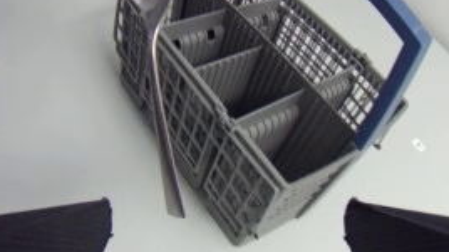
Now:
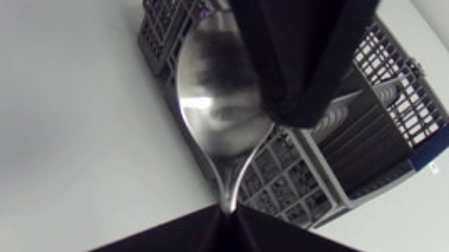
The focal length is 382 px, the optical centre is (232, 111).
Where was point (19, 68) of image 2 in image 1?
[22, 120]
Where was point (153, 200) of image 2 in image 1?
[146, 212]
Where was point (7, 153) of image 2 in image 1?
[21, 191]
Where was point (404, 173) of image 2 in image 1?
[348, 154]
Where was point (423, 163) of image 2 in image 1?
[363, 142]
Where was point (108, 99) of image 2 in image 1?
[99, 135]
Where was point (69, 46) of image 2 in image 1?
[62, 95]
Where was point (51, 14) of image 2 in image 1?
[43, 70]
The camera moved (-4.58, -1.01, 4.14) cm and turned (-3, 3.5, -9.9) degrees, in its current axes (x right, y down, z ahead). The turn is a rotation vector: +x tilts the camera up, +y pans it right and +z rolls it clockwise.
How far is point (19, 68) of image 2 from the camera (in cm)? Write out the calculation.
Same point in image 1: (22, 120)
Lens distortion: too large to triangulate
Estimated depth ≈ 27.1 cm
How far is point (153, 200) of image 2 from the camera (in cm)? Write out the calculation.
Same point in image 1: (146, 212)
Lens distortion: too large to triangulate
Estimated depth ≈ 26.2 cm
